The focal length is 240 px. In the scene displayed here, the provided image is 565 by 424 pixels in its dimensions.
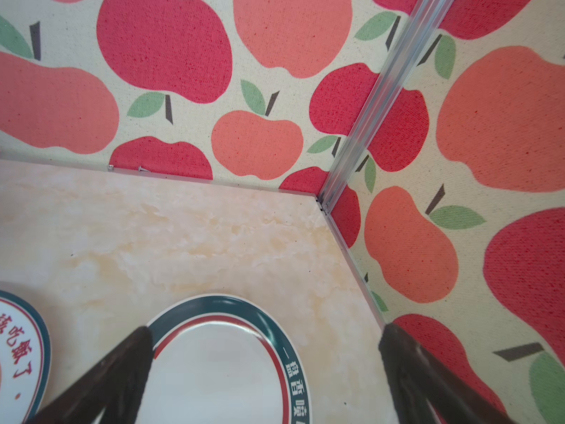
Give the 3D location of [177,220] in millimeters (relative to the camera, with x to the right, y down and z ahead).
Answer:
(-162, 11, 354)

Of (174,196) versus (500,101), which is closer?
(500,101)

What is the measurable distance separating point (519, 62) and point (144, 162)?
1.822ft

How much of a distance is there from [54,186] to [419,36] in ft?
1.960

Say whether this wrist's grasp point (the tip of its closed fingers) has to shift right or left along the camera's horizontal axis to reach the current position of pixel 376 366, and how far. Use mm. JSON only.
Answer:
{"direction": "right", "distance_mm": 121}

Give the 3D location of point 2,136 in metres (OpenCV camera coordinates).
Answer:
(-0.438, -0.110, 0.335)

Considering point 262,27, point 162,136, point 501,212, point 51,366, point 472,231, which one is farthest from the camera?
point 162,136

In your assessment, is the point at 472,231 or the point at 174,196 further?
the point at 174,196

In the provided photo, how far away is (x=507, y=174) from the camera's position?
11.47 inches

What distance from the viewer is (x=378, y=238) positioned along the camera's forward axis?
1.492 feet

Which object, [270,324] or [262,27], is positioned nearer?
[270,324]

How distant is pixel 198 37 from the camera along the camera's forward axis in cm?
33.4

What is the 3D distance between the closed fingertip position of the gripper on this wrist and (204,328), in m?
0.191

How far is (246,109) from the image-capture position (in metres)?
0.419

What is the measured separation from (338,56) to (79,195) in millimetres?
458

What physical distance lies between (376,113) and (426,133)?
0.329ft

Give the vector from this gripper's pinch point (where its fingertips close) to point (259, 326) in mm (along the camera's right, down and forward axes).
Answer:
(-19, 76, 179)

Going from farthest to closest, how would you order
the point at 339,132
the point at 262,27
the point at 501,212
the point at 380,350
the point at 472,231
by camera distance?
the point at 339,132
the point at 262,27
the point at 472,231
the point at 501,212
the point at 380,350

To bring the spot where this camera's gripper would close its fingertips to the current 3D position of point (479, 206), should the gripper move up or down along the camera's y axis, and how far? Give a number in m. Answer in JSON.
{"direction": "up", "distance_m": 0.054}

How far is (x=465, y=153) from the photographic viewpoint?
332 mm

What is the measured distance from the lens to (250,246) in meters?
0.369

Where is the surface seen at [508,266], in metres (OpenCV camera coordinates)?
(0.252, 0.057, 0.286)

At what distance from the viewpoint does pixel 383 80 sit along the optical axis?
0.428 meters

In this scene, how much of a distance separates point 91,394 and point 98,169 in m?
0.434

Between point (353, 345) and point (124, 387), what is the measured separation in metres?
0.295

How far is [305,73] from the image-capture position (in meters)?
0.408

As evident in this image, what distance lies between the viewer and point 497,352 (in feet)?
0.954
